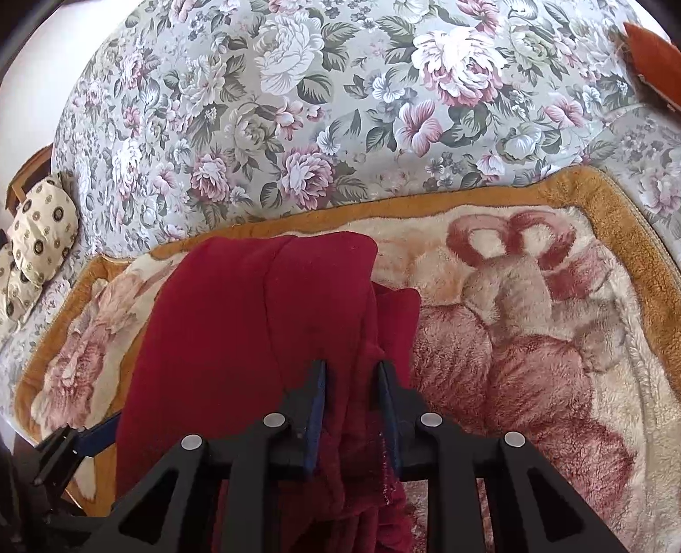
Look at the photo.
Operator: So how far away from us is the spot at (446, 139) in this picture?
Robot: 27.6 cm
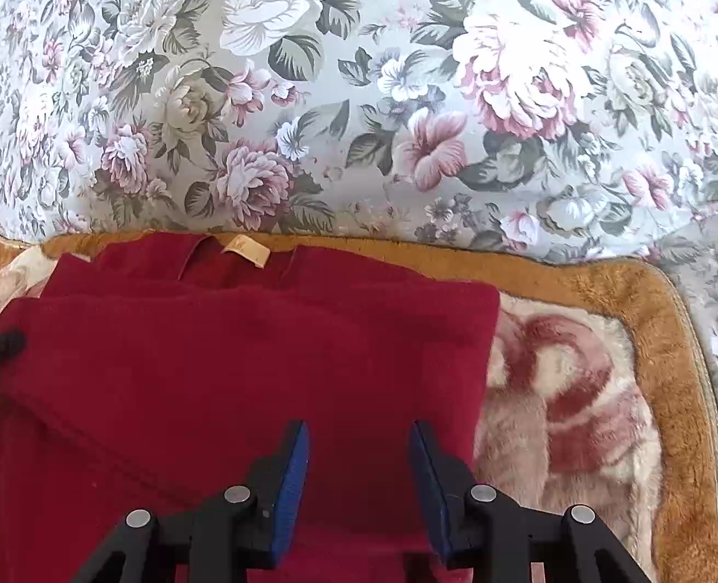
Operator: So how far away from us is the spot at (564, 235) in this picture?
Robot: 25.4 cm
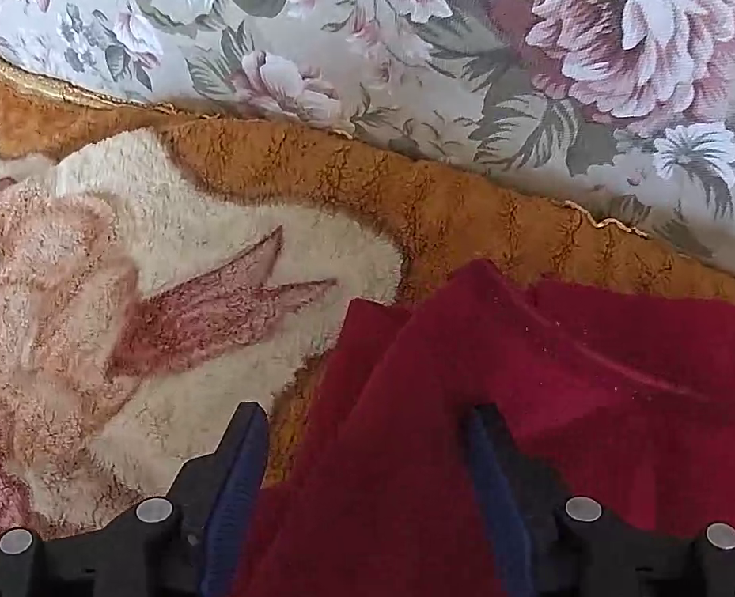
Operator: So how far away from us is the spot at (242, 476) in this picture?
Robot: 9.4 cm
